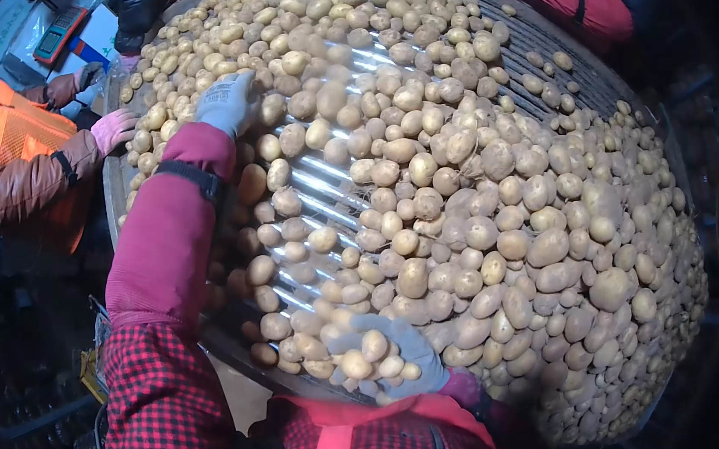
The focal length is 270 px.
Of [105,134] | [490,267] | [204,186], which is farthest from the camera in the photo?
[105,134]

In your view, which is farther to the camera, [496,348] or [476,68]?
[476,68]

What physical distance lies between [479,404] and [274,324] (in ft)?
1.016

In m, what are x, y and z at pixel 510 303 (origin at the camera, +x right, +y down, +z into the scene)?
(0.178, 0.092, 0.264)

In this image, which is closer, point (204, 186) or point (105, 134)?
point (204, 186)

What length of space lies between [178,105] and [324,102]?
0.307m

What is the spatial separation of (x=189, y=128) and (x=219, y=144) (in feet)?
0.152

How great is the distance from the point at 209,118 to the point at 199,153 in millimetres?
86

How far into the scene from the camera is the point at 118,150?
408 mm

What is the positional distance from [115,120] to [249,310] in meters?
0.487

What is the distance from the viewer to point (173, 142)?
243 mm

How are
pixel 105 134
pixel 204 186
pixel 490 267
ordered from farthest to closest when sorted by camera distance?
pixel 105 134 > pixel 490 267 > pixel 204 186

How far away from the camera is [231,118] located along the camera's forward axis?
0.302 metres

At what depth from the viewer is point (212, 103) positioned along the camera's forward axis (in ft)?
0.965

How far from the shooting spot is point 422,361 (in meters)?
0.272

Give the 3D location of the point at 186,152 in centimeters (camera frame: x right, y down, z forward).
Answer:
(-18.9, -7.9, 23.9)

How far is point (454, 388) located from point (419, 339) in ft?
0.307

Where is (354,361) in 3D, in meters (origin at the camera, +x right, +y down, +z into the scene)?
(-0.003, 0.146, 0.256)

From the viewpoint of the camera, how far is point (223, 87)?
0.302 metres

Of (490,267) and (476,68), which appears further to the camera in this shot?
(476,68)

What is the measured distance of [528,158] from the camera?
29.4cm

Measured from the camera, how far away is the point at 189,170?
0.242 m

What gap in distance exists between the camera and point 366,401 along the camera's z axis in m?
0.390
